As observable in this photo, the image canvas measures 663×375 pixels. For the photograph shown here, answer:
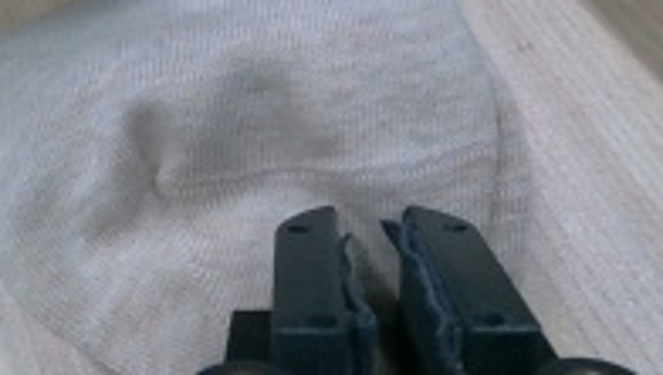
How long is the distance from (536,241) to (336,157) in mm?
44

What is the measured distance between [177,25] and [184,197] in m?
0.025

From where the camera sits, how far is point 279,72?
0.101 meters

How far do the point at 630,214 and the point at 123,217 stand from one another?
84 mm

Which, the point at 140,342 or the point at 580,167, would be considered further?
the point at 580,167

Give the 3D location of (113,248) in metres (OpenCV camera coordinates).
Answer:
(-0.030, 0.008, 0.100)

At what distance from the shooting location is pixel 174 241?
10.0 centimetres

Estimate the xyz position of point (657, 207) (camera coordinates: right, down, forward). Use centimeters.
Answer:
(5.5, 0.4, 12.7)

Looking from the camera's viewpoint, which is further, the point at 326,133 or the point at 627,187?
the point at 627,187

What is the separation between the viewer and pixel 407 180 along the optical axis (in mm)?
100

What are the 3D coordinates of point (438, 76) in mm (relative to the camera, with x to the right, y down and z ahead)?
(14, -15, 101)

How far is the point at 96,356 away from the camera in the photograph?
0.103 m

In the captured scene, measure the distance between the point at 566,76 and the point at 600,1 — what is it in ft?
0.063

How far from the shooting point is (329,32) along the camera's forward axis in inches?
4.02

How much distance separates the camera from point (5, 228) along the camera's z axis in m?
0.103

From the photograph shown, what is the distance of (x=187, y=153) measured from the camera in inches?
3.99

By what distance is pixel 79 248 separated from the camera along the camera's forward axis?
0.101 metres

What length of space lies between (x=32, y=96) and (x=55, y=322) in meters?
0.033

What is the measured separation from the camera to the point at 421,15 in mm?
103

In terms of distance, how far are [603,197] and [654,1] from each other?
0.147 feet

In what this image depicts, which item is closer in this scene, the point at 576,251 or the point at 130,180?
the point at 130,180
